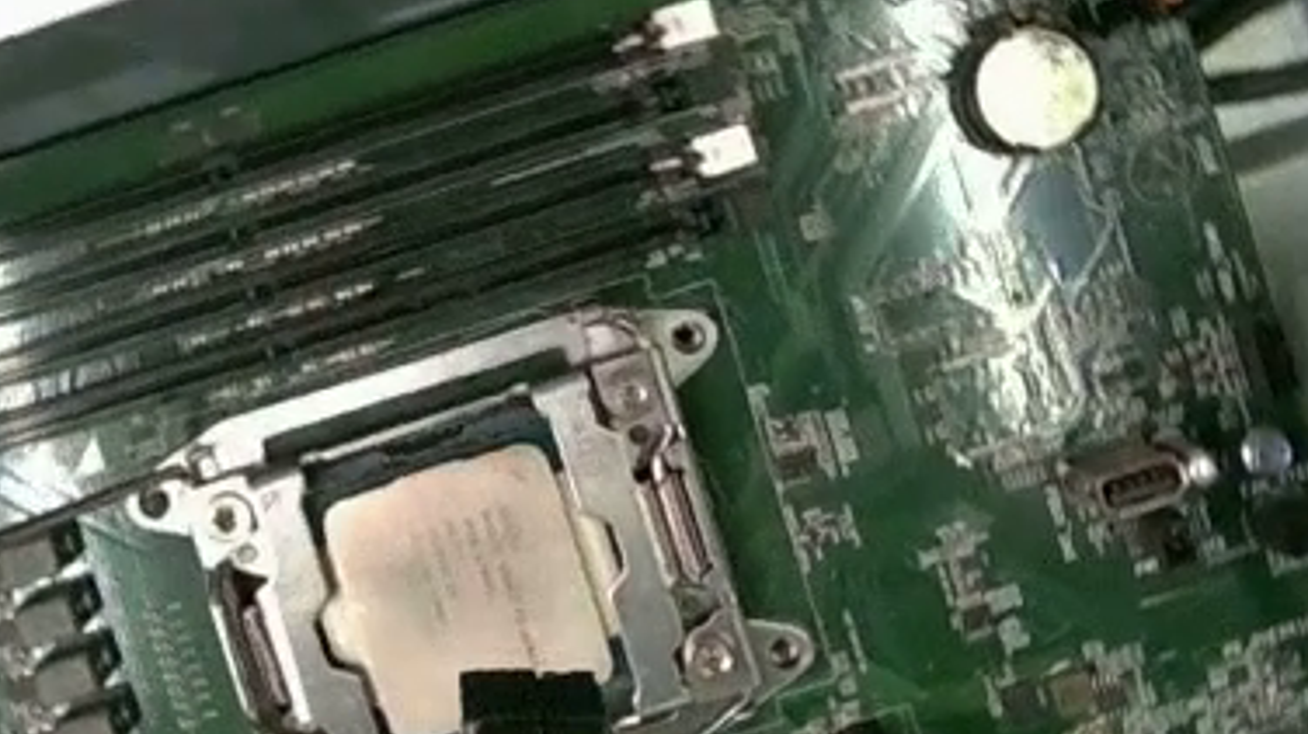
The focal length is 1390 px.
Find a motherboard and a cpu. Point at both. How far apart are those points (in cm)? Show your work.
Motherboard: pixel (982, 387), depth ≈ 23.2 cm
Cpu: pixel (453, 565), depth ≈ 22.5 cm
Offset in the image plane ≈ 9.3 cm
Depth offset = 23.2 − 22.5 = 0.7 cm
Straight-line distance = √(offset in the image plane² + depth offset²) = √(9.3² + 0.7²) = 9.3 cm
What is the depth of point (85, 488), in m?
0.23
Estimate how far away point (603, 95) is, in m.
0.23
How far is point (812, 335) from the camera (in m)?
0.23
